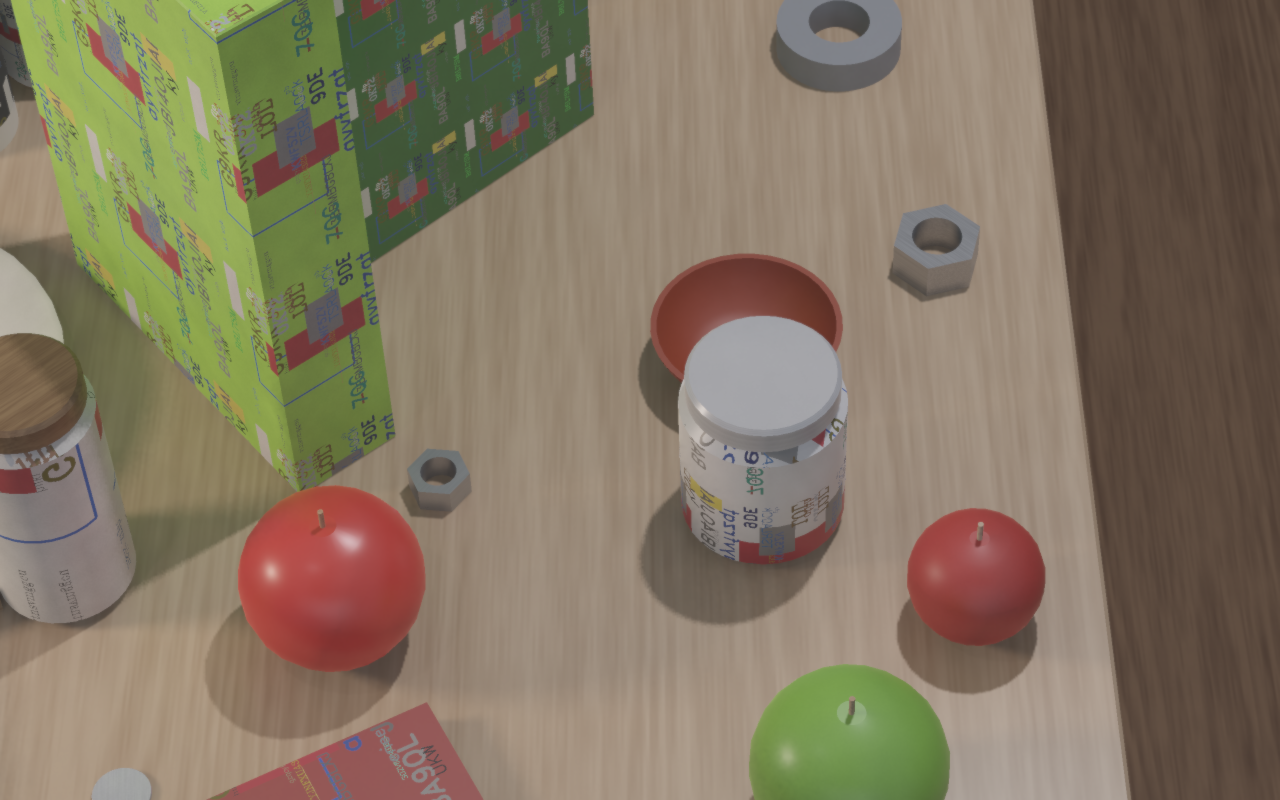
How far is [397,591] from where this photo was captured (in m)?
1.325

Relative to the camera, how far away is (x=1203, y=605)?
244.9 centimetres

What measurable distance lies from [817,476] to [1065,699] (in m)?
0.146

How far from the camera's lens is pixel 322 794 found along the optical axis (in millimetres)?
1311

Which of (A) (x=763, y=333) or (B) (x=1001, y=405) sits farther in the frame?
(B) (x=1001, y=405)

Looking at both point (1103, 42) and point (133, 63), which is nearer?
point (133, 63)

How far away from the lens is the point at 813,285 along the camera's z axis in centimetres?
147.1

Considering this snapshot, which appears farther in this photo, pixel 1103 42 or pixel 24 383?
pixel 1103 42

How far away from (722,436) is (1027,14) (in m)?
0.403

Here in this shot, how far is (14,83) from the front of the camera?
1613mm

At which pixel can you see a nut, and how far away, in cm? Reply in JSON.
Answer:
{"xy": [436, 467], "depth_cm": 143.1}

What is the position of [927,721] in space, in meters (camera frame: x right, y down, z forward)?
(0.118, 0.132, 1.262)

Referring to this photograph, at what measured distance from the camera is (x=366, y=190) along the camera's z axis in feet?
4.873

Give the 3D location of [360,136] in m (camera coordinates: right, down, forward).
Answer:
(-0.133, -0.125, 1.458)

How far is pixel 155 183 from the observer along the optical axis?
1.361 metres

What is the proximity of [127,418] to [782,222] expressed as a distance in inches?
13.32

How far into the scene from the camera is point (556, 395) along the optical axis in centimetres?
146.5

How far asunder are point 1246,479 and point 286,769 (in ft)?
4.521
